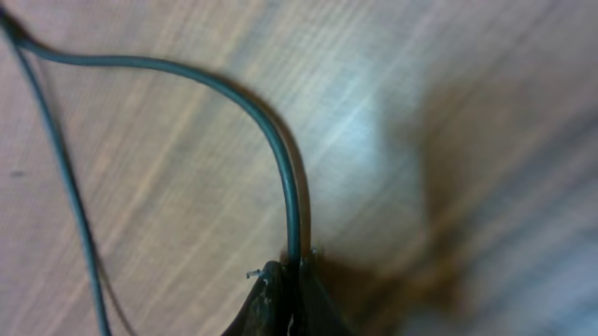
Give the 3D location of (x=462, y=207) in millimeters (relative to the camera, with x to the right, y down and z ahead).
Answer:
(43, 11, 78)

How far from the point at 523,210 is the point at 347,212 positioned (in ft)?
0.144

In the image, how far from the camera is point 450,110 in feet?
0.253

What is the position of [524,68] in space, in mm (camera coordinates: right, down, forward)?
(53, -23, 70)

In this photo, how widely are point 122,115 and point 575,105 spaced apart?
0.148m

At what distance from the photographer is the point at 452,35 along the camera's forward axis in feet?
0.248

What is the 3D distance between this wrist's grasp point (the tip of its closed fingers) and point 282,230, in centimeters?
1.5

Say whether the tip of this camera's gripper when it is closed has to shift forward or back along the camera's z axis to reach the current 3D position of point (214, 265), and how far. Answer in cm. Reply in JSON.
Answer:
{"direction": "forward", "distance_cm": 1.8}

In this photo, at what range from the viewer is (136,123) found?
0.123 m

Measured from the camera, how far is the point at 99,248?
14.1cm

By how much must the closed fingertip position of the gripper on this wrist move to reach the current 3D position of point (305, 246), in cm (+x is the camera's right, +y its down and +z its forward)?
(0.3, -0.9, 0.3)

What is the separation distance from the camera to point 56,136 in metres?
0.146

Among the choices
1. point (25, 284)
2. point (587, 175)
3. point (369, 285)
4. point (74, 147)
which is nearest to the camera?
point (587, 175)

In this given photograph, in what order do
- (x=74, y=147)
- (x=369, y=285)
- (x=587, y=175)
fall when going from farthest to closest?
(x=74, y=147)
(x=369, y=285)
(x=587, y=175)

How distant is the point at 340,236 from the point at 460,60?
5.8cm

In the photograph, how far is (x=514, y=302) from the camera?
75 millimetres

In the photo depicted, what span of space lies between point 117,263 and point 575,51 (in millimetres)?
174

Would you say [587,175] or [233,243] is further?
[233,243]

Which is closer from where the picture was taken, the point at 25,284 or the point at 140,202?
the point at 140,202

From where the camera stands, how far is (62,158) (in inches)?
5.73

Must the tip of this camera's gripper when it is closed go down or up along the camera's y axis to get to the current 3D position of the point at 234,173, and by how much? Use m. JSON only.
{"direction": "up", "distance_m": 0.033}

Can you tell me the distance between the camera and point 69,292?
154 mm

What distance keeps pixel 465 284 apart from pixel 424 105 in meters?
0.049

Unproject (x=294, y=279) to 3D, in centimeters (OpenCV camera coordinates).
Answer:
(0.0, 3.1, 8.4)

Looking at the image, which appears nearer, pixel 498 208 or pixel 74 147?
pixel 498 208

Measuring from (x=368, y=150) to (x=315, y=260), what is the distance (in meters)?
0.039

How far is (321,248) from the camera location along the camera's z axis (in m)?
0.095
